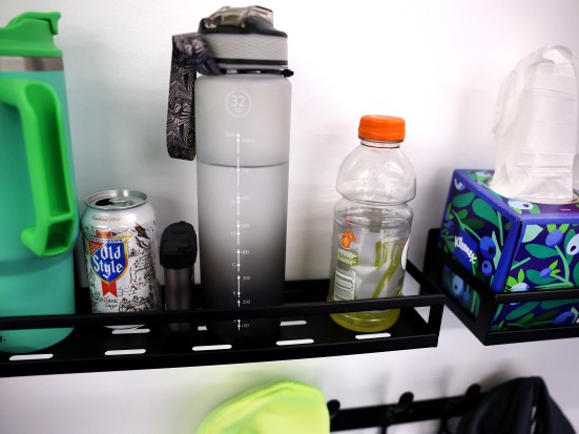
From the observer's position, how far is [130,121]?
500 mm

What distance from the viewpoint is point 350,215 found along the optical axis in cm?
54

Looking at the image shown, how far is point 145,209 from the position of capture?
17.5 inches

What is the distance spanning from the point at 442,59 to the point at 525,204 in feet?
0.74

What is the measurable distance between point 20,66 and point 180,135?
0.15m

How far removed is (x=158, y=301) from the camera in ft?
1.58

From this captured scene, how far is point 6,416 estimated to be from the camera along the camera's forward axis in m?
0.58

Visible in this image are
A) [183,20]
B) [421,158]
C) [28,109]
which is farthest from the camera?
[421,158]

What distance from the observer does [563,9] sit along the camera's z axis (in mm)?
579

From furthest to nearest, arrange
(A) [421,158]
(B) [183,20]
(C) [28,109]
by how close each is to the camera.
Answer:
(A) [421,158] → (B) [183,20] → (C) [28,109]

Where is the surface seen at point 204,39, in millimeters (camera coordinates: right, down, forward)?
(-79, -165, 378)

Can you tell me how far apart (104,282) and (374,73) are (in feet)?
1.38

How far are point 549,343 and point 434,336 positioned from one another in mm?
411

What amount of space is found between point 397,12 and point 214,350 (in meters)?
0.47

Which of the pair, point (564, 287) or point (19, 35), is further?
point (564, 287)

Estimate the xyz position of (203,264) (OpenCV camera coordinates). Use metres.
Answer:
(-0.10, 0.05, 0.47)

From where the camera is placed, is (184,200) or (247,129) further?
(184,200)

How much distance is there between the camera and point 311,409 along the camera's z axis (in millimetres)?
620

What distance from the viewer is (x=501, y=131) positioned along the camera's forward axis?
56 centimetres

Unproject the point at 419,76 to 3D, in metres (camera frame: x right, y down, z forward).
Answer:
(0.18, -0.19, 0.56)

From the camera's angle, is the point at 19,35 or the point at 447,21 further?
the point at 447,21

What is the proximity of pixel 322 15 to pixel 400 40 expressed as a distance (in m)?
0.11

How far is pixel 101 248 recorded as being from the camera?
0.42m
